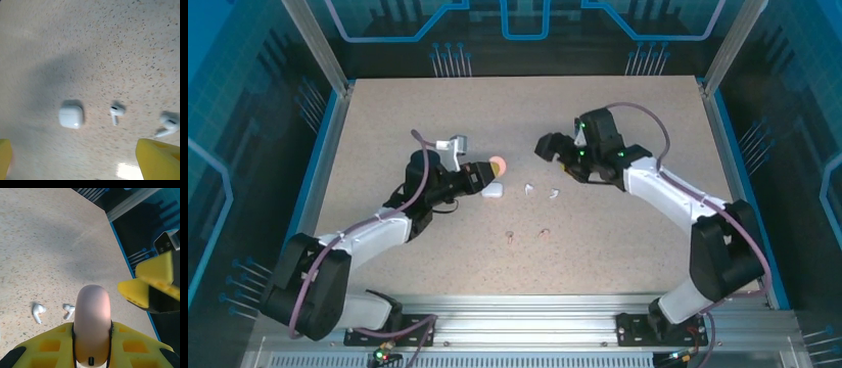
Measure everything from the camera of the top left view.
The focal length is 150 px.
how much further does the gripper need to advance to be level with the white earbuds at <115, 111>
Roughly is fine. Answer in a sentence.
Measured along the approach axis, the fingertips are short of the white earbuds at <115, 111> by 12 cm.

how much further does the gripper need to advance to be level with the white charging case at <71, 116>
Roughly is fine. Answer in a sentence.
Measured along the approach axis, the fingertips are short of the white charging case at <71, 116> by 16 cm.

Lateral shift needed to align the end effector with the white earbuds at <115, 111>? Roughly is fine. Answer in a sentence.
The left/right displacement of the white earbuds at <115, 111> relative to the tool tip is 7 cm to the right.

